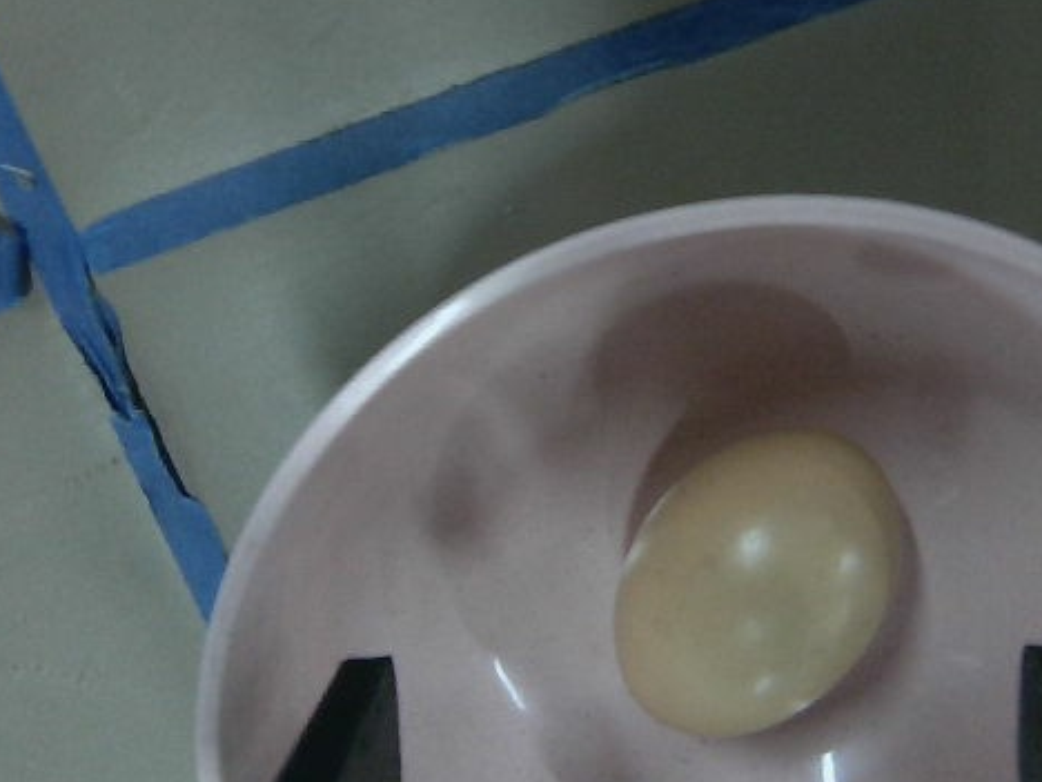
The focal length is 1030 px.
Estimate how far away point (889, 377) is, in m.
0.180
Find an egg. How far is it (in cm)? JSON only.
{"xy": [755, 591], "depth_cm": 17.0}
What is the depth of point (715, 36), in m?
0.184
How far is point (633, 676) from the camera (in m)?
0.176
